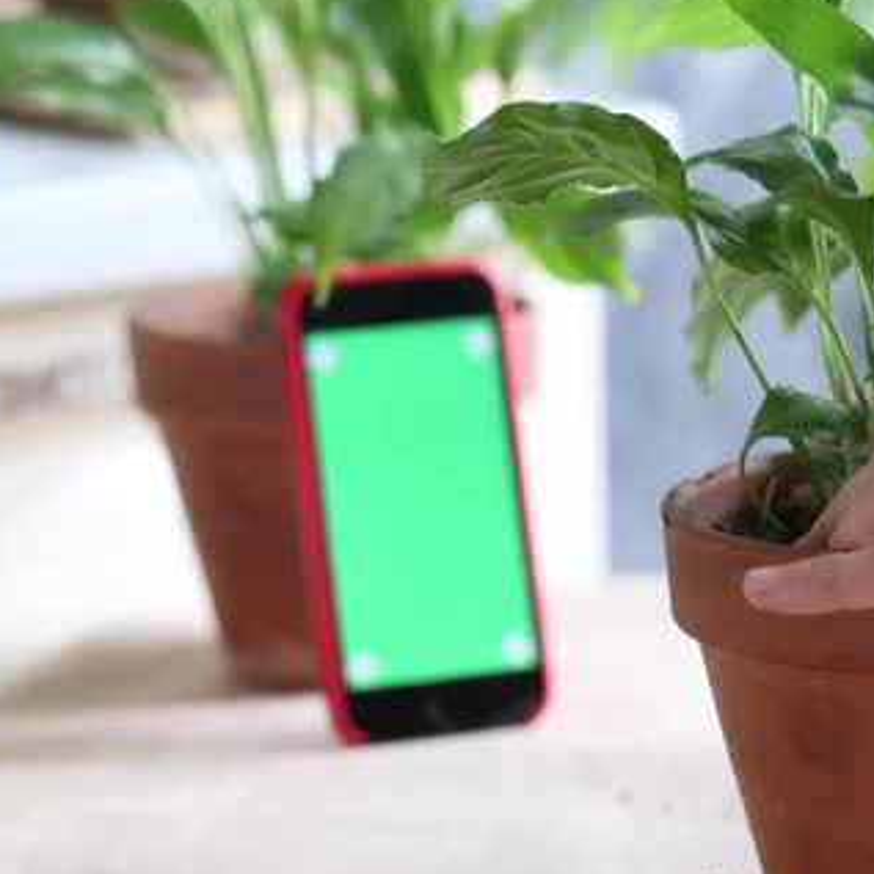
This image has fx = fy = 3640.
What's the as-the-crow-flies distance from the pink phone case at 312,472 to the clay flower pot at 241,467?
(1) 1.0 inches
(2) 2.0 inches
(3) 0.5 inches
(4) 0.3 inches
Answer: 2
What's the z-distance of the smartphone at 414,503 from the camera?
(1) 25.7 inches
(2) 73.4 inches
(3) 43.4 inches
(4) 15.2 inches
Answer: 3
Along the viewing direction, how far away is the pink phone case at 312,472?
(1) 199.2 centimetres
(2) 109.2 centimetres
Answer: 2
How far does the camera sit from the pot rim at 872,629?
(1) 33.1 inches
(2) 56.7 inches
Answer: 1
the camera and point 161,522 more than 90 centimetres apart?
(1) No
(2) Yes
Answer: 2
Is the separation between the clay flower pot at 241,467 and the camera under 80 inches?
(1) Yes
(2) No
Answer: 1
